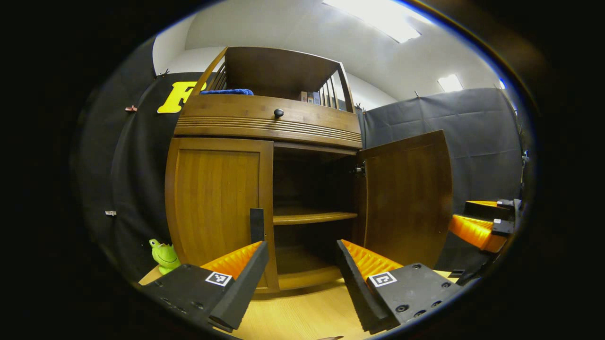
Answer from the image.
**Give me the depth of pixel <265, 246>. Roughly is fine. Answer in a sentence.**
From the viewpoint of this photo, pixel <265, 246> is 6 in away.

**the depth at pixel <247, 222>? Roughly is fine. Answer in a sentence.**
The distance from the camera to pixel <247, 222> is 13 in.

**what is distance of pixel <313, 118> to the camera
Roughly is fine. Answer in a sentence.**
From where the picture was taken, pixel <313, 118> is about 17 in away.

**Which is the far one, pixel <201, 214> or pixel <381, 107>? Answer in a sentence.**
Of pixel <201, 214> and pixel <381, 107>, the camera is farther from pixel <381, 107>.

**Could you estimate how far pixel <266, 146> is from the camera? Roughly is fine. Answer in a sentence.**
The camera's distance to pixel <266, 146> comes out to 15 in.

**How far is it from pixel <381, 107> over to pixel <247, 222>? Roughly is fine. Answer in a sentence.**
Going straight from pixel <381, 107> to pixel <247, 222> covers 62 in.

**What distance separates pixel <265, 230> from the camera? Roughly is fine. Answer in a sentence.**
The camera's distance to pixel <265, 230> comes out to 14 in.

